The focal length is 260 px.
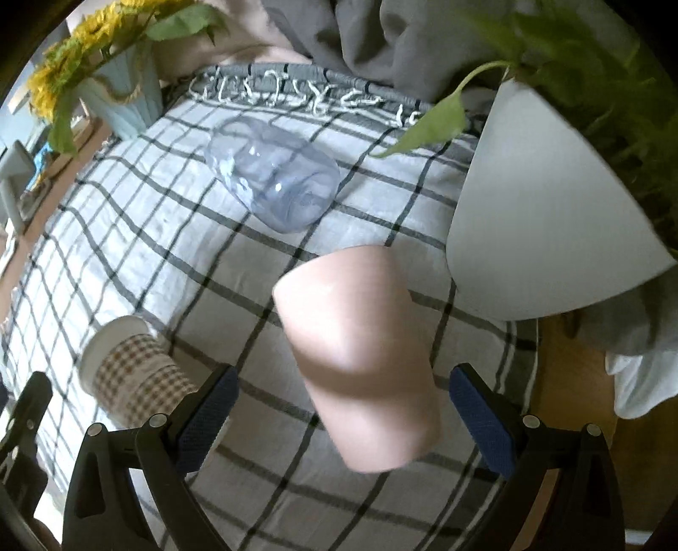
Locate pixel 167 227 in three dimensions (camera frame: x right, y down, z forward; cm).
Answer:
(-16.6, -6.0, 20.1)

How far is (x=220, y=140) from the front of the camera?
0.545 ft

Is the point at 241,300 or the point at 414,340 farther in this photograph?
the point at 241,300

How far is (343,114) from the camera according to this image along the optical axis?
0.250 metres

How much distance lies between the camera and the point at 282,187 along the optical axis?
6.02 inches

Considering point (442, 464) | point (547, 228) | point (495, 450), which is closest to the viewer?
point (495, 450)

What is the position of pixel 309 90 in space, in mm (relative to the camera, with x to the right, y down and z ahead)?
(-42, -247, 249)

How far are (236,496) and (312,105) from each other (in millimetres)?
390

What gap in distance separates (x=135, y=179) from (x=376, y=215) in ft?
0.982

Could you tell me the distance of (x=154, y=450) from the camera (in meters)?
0.047

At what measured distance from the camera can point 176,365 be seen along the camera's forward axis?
0.440 feet

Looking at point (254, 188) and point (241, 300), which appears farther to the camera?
point (241, 300)

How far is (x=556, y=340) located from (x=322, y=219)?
0.242m

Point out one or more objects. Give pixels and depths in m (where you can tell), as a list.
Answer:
- white plant pot (546,211): 0.078 m
- pink cup (360,360): 0.107 m
- clear bluish plastic cup (276,178)
- houndstooth sleeve (131,373): 0.103 m

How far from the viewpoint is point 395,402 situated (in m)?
0.105

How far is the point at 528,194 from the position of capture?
0.084 m

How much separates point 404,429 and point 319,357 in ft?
0.168

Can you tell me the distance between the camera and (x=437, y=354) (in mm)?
171
